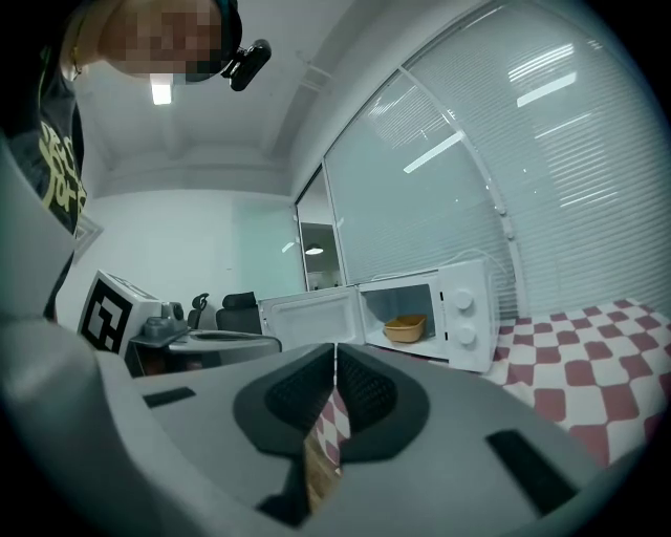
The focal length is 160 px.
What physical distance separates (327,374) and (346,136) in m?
1.602

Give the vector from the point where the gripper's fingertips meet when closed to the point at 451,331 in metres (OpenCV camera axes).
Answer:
(0.268, 0.095, 0.191)

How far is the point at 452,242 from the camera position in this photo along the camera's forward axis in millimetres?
616

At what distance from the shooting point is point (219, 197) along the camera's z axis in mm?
1730

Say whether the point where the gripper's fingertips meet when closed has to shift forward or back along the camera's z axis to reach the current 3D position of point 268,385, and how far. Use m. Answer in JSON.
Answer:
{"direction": "back", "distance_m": 0.056}

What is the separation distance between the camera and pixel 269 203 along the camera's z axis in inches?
80.98

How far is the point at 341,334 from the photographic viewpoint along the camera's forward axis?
0.549 metres

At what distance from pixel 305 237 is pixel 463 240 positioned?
188.8cm

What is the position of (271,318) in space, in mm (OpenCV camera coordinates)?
(-189, 149, 428)

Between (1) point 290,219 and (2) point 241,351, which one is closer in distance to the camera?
(2) point 241,351

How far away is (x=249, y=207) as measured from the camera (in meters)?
1.896

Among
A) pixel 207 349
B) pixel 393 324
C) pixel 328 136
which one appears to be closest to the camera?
pixel 207 349

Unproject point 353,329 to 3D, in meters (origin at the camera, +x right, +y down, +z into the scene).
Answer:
(0.066, 0.235, 0.565)

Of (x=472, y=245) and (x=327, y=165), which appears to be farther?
(x=327, y=165)

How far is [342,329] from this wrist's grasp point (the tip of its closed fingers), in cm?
48.3

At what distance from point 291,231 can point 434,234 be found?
1823 mm

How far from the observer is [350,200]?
1.175m

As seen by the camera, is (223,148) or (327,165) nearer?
(327,165)

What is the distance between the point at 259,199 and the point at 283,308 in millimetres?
2092

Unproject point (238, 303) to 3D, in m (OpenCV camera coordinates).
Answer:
(-0.941, 0.355, 1.363)

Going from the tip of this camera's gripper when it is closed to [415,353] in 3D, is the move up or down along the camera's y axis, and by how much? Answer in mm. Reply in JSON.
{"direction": "down", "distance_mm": 206}

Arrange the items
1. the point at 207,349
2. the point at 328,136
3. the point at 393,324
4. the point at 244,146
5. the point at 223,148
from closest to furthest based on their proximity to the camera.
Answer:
the point at 207,349, the point at 393,324, the point at 328,136, the point at 223,148, the point at 244,146

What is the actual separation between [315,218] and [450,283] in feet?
6.779

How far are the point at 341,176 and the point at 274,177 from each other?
154.9cm

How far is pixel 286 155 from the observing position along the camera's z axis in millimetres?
2378

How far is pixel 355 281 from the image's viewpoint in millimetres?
1185

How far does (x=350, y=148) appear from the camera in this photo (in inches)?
44.21
